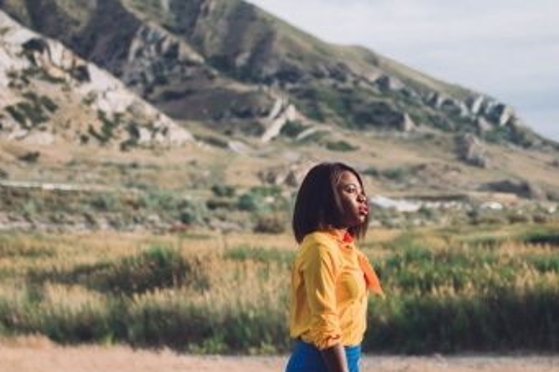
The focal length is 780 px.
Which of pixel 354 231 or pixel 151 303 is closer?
pixel 354 231

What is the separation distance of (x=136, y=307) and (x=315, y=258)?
13.0 meters

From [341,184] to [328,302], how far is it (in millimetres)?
606

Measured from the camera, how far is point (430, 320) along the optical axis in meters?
14.7

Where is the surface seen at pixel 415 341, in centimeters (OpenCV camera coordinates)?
(250, 287, 1418)

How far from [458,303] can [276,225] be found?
2688 centimetres

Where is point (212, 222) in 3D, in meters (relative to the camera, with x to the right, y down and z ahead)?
(-3.89, 2.13, 46.20)

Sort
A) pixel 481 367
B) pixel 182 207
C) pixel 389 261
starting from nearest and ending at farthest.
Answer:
pixel 481 367
pixel 389 261
pixel 182 207

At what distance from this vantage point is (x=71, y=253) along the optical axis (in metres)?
25.9

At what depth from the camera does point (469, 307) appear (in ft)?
48.1

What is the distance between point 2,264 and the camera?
23.0m

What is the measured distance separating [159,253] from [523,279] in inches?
376

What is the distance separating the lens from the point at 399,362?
12862 mm

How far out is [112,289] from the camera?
770 inches

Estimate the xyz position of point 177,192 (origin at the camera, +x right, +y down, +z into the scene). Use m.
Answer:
(-8.80, 0.62, 69.47)

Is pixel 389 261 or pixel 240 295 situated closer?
pixel 240 295

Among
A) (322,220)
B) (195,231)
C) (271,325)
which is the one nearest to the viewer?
(322,220)

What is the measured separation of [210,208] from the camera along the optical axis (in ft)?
179

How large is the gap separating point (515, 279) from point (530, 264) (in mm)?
2954

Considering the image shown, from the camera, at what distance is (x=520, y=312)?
1438 centimetres

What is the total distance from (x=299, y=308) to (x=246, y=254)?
1796 cm

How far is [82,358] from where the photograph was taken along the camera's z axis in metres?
12.9
